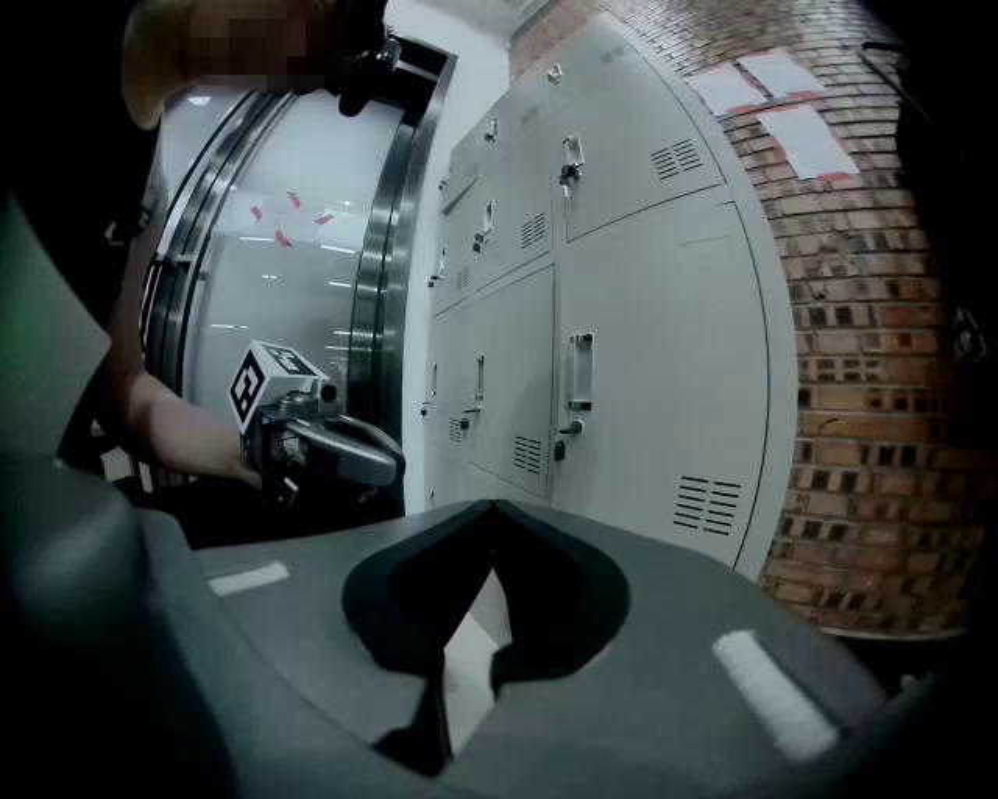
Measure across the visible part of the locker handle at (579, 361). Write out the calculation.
True size ≈ 11.7 cm
Endpoints: (578, 409), (581, 333)
Apparent size = √((581 − 578)² + (409 − 333)²) = 76 px
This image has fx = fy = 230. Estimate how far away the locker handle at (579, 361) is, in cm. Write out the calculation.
Distance from the camera = focal length × true size / apparent size = 230 × 11.7 / 76 = 35.4 cm
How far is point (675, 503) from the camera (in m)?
0.235
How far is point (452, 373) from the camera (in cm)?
69.3
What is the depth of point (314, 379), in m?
0.219
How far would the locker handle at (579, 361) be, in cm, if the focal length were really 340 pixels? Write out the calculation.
Distance from the camera = focal length × true size / apparent size = 340 × 11.7 / 76 = 52.3 cm
